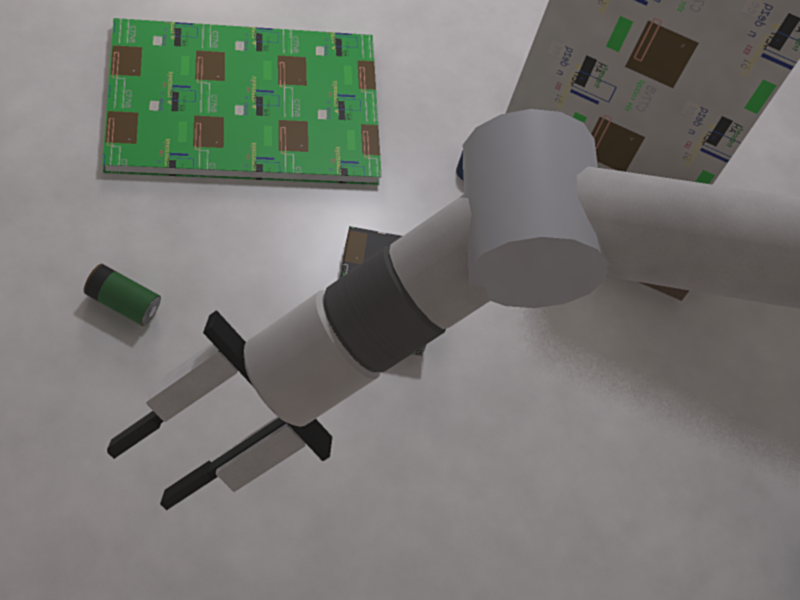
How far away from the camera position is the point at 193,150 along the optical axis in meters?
0.930

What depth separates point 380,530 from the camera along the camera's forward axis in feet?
2.675

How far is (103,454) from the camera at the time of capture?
0.810 metres

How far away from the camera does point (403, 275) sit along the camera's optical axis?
1.893 ft

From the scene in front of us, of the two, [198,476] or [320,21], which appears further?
[320,21]

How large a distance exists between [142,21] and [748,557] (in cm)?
64.8

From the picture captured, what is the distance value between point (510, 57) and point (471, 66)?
4.0 cm

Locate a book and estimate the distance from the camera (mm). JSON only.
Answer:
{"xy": [241, 103], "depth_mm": 960}

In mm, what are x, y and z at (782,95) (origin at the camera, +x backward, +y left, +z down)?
(-1081, -355, -190)

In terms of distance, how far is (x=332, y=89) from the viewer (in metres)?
0.983

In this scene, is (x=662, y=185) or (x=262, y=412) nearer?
(x=662, y=185)

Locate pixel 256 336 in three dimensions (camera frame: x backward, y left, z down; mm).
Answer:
(-617, 76, 19)

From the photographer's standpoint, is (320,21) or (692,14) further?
(320,21)

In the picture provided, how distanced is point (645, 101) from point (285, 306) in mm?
320

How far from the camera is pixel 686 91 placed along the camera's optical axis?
2.882ft

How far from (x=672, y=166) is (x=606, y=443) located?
0.779 ft

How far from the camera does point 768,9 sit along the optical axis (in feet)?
2.594

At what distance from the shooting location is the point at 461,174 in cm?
96.8
